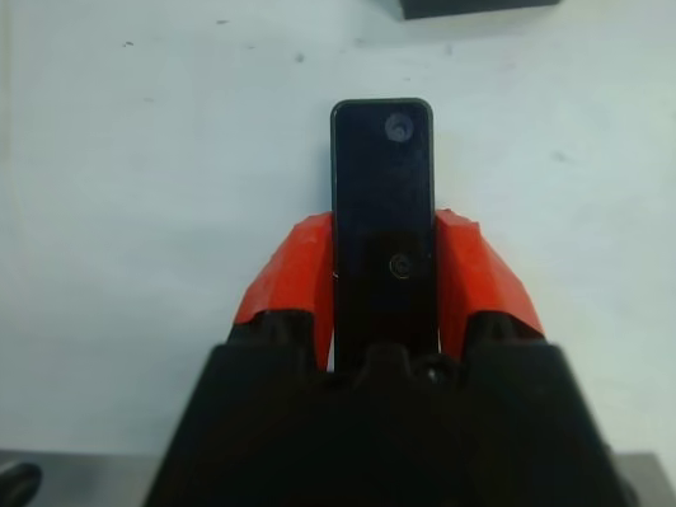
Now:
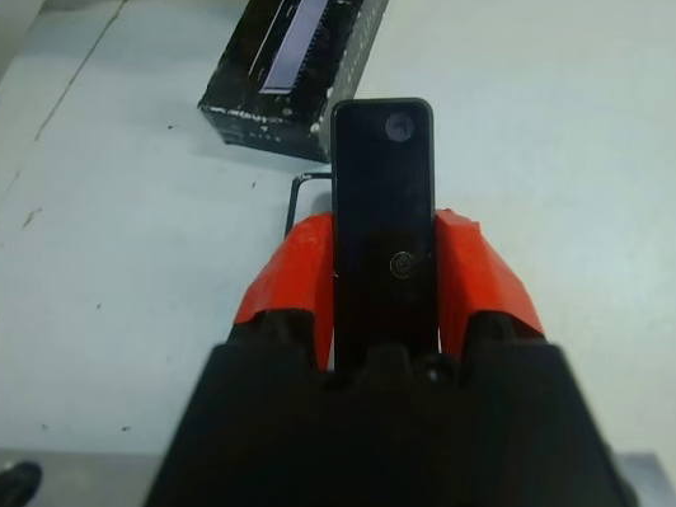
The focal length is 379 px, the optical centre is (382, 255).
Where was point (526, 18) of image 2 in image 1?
out of view
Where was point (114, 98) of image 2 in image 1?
out of view
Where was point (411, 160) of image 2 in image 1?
moved
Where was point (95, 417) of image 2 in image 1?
[193, 26]
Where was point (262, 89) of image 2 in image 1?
out of view
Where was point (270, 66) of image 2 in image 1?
out of view
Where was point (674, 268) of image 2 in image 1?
out of view
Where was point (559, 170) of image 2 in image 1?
out of view
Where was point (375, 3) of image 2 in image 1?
out of view
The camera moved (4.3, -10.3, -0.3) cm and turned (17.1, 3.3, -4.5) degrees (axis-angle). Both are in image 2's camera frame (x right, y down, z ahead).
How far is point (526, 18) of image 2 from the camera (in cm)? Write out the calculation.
Match in image 1: out of view, so can't triangulate
Depth ≈ 18.7 cm
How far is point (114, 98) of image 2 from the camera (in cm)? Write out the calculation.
Match in image 1: out of view, so can't triangulate
Depth ≈ 19.0 cm
